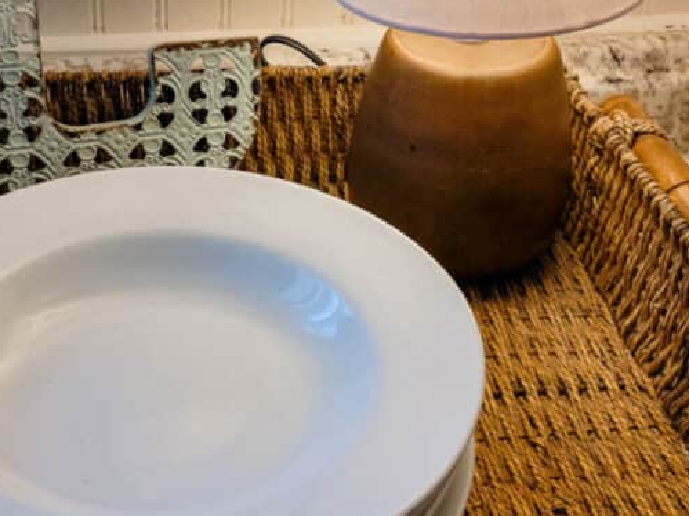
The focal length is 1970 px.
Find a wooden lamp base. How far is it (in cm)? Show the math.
Pixel: (466, 146)
Opposite edges: (428, 37), (504, 268)
Size in pixels = √((504 − 428)² + (268 − 37)²) = 243 px
Real size ≈ 11.0 cm
Depth = focal length × real size ÷ size in pixels = 1970 × 11.0 ÷ 243 = 89.2 cm
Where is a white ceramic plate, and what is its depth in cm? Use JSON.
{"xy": [147, 382], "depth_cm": 80.5}
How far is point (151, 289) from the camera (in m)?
0.855
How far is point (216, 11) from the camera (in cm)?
104.4
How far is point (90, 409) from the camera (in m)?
0.790
